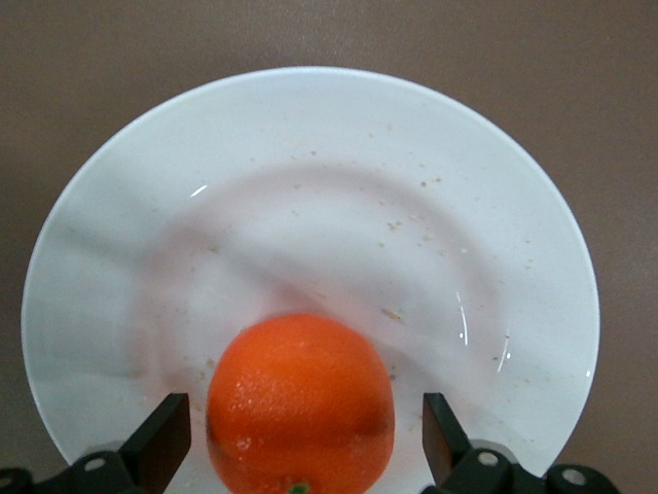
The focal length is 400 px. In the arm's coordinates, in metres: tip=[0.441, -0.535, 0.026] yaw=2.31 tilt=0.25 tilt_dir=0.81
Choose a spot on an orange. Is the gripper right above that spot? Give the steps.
Orange: pixel (300, 402)
Spot straight below the gripper: (307, 402)
Offset right in the picture ≈ 0.000 m
Offset up in the picture ≈ 0.021 m
Picture right, in the arm's axes = (cos(yaw), sin(yaw)) = (cos(2.31), sin(2.31)) = (-0.674, 0.739)
Picture up, in the arm's axes = (-sin(yaw), cos(yaw)) = (-0.739, -0.674)
Move = offset right × picture right + offset up × picture up = 0.000 × (-0.674, 0.739) + 0.021 × (-0.739, -0.674) = (-0.016, -0.014) m
New position = tip + move = (0.441, -0.535) + (-0.016, -0.014) = (0.425, -0.549) m
Distance to move = √((-0.016)² + (-0.014)²) = 0.021 m
Lined up (within 0.02 m)? 0.021 ≥ 0.02, so no
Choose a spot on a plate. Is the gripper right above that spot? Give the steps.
Plate: pixel (339, 185)
Spot straight below the gripper: (307, 402)
Offset right in the picture ≈ 0.016 m
Offset up in the picture ≈ 0.084 m
Picture right, in the arm's axes = (cos(yaw), sin(yaw)) = (cos(2.31), sin(2.31)) = (-0.674, 0.739)
Picture up, in the arm's axes = (-sin(yaw), cos(yaw)) = (-0.739, -0.674)
Move = offset right × picture right + offset up × picture up = 0.016 × (-0.674, 0.739) + 0.084 × (-0.739, -0.674) = (-0.073, -0.045) m
New position = tip + move = (0.441, -0.535) + (-0.073, -0.045) = (0.368, -0.580) m
Distance to move = √((-0.073)² + (-0.045)²) = 0.086 m
Lined up (within 0.02 m)? 0.086 ≥ 0.02, so no
